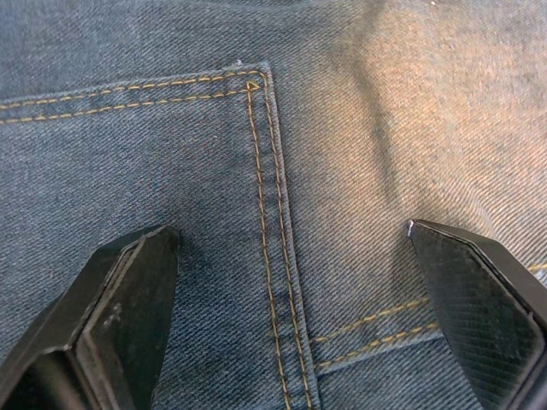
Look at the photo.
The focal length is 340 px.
**Please tell me the depth of the surface at (78, 36) as seen from the camera. Reply in plain English.**
The camera is separated from the surface at (78, 36) by 11.9 cm.

**What's the z-distance of the surface at (517, 161) from the camera? Reply in plain English.**
Relative to the camera, the surface at (517, 161) sits at a depth of 11.0 cm.

**Can you estimate how far the surface at (467, 252) is from the surface at (414, 257)? Reply in plain English.**
The real-world distance between the surface at (414, 257) and the surface at (467, 252) is approximately 2.5 cm.

**Please report the distance between the lens and the surface at (467, 252). Reply in plain English.**
The surface at (467, 252) has a depth from the camera of 7.3 cm.

